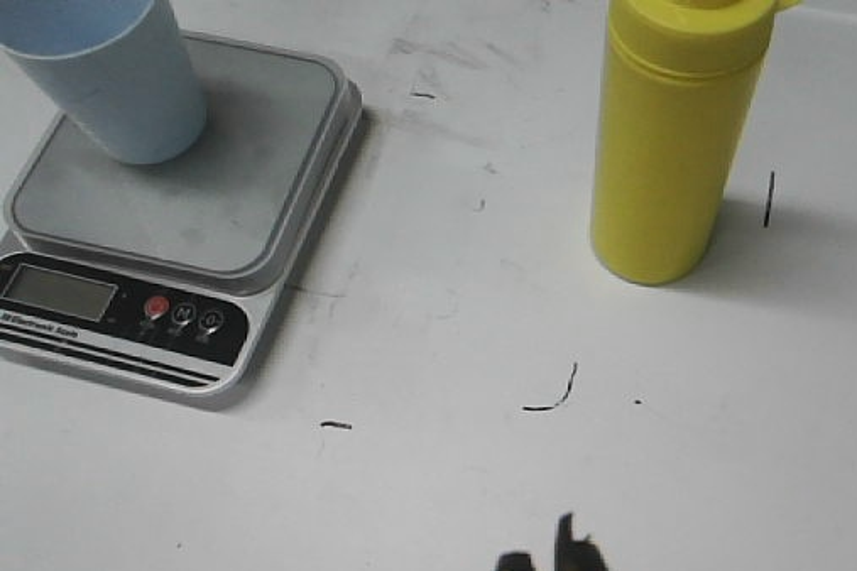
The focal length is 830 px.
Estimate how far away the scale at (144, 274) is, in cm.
45.0
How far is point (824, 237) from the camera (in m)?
0.451
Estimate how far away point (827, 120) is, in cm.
48.5
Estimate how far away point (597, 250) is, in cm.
44.2
